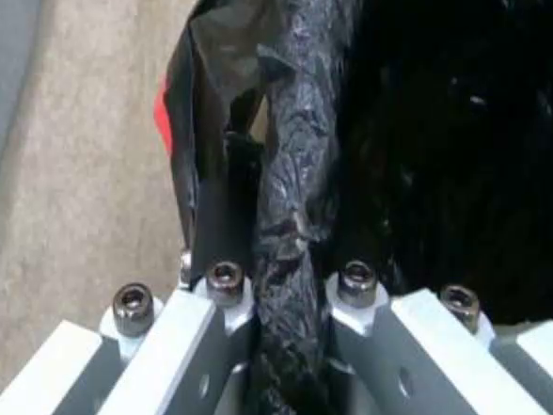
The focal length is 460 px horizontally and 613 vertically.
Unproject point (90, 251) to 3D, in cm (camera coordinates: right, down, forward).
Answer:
(-18.9, 3.4, 45.4)

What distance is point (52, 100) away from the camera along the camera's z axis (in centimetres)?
50.7

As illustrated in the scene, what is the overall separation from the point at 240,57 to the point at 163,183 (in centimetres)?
36.1

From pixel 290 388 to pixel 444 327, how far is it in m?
0.029

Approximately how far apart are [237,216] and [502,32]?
154 millimetres

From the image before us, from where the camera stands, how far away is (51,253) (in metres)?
0.455

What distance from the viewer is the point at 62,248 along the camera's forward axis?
1.495ft

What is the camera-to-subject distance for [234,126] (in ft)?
0.396

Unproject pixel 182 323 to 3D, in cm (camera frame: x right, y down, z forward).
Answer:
(-1.7, 1.5, 8.2)

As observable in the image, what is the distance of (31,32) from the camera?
52.3 cm

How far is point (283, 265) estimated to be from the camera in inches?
3.71

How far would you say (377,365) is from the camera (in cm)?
9.1

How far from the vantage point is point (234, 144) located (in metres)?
0.120

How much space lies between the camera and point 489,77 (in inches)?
8.52

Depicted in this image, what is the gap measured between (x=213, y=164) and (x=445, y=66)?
131 mm

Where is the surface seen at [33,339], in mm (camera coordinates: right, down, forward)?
(-236, 97, 431)

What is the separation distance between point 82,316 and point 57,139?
0.159m
